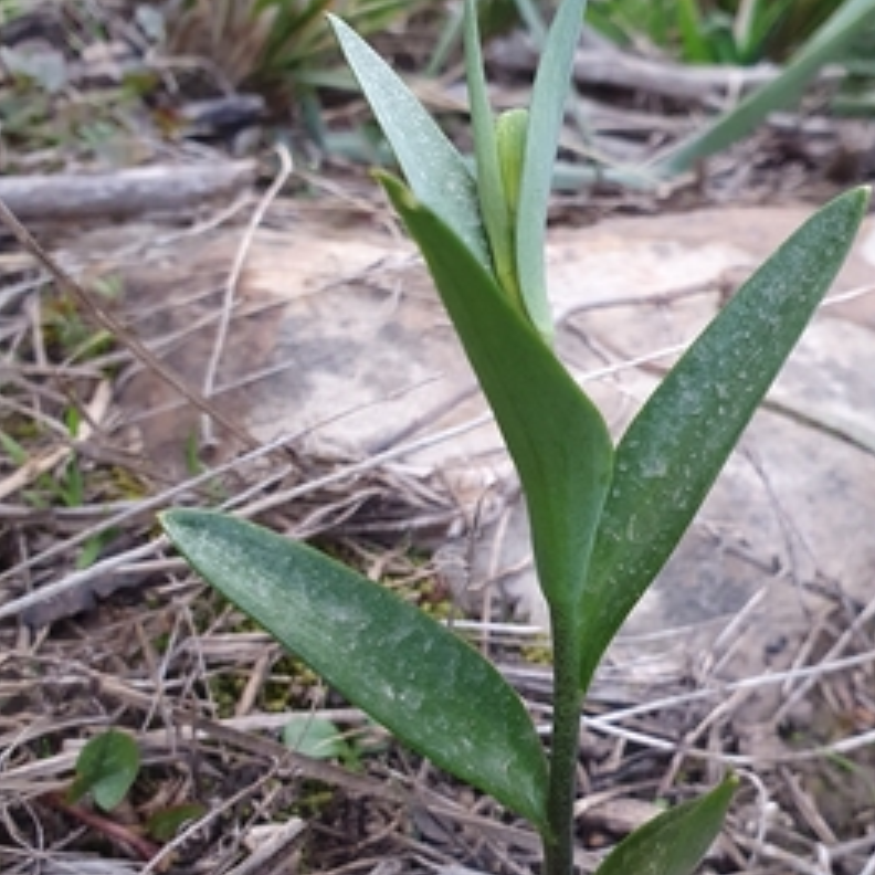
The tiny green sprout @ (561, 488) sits 28.8cm from the camera.
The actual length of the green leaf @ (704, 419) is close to 9.0cm.
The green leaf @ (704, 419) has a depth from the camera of 31.2cm.
